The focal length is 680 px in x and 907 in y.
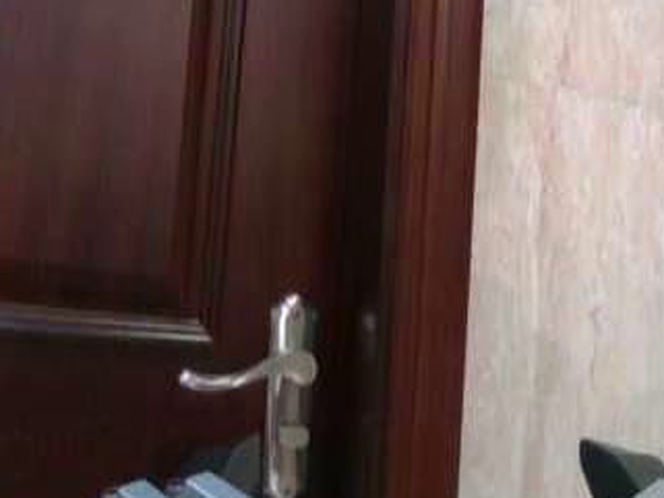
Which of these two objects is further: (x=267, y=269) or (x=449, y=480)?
(x=267, y=269)

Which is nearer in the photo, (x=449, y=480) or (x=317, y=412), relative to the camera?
(x=449, y=480)

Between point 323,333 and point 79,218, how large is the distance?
22.4 cm

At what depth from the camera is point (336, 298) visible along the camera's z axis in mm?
634

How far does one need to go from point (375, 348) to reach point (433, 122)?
0.489 ft

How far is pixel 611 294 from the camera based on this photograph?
617 mm

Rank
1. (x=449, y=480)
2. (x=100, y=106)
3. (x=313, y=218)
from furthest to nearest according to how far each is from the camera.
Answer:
(x=313, y=218)
(x=100, y=106)
(x=449, y=480)

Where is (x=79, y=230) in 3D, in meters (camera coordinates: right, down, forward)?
(-0.209, -0.013, 0.582)

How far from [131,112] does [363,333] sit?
0.247m

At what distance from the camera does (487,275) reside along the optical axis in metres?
0.579

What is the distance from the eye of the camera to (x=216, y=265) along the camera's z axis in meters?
0.612

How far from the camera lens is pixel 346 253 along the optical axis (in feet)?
2.058

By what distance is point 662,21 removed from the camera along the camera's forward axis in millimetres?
648

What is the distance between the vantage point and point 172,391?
596 mm

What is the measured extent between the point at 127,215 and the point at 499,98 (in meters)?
0.334

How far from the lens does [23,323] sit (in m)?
0.564

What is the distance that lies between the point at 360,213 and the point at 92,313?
0.237 meters

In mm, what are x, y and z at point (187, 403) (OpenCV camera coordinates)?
(-124, 100, 599)

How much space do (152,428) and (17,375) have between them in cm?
11.0

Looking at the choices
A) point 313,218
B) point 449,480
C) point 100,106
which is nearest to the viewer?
point 449,480

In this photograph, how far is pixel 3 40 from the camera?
0.570 m

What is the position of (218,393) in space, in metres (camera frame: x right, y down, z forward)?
(-0.098, 0.094, 0.605)
